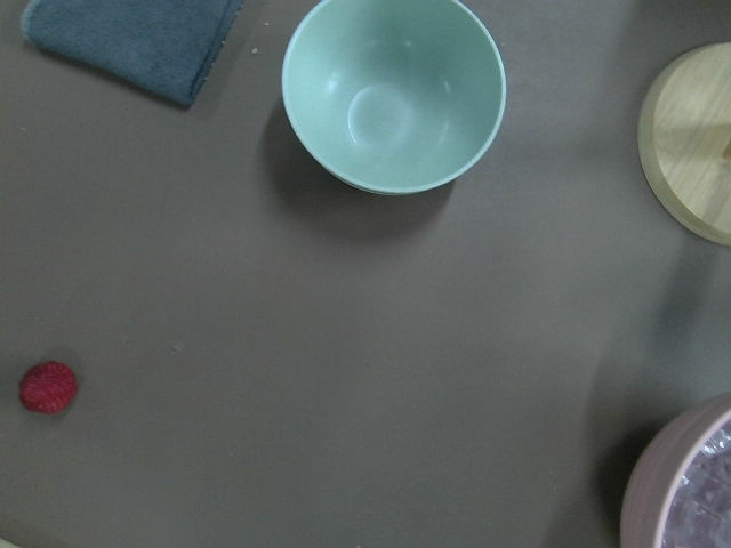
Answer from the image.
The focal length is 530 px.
Depth of the surface at 628,288 from the viewer? Answer in a sentence. The range from the camera to the surface at 628,288 is 37.2 cm.
How far away does the surface at 31,267 sit from the point where this was shot? Answer in a sentence. Seen from the camera, the surface at 31,267 lies at a depth of 36.2 cm.
What's the additional depth of the surface at 513,77 compared with the surface at 680,435? Answer in a sentence. Along the optical axis, the surface at 513,77 is offset behind the surface at 680,435 by 7.3 cm.
How far does the camera sit from the surface at 458,131? Answer in a sentence. The depth at the surface at 458,131 is 36.9 cm.
How far does the surface at 237,453 sit from the surface at 680,435? Answer in a sentence. The actual distance between the surface at 680,435 and the surface at 237,453 is close to 27.6 cm.
